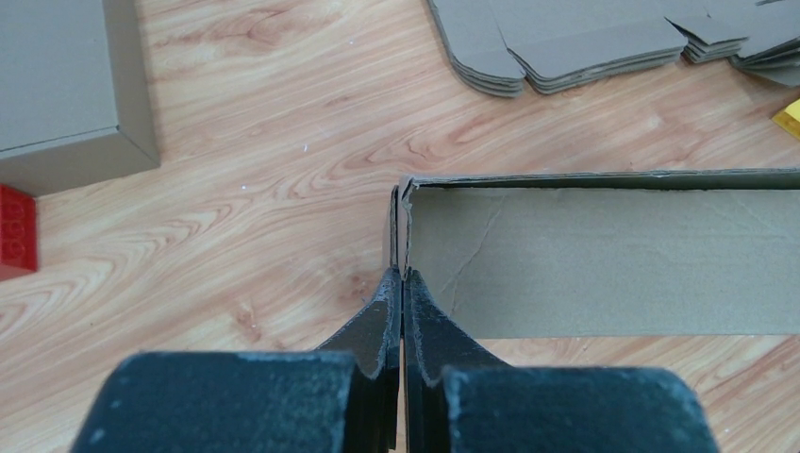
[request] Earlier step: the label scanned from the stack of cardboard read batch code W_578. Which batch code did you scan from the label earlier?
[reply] The batch code I scanned was W_578.
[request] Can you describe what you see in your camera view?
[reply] A gripper's dark jaws are at the end of a partly folded cardboard piece on a wood-grain surface, with a stack of flat cardboard, a closed grey box, and red and yellow objects around it.
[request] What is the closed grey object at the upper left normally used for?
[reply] Holding or packing things
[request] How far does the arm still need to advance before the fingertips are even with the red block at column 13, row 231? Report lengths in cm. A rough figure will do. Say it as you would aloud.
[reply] eleven centimetres
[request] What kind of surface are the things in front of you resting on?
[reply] A light wood-grain surface
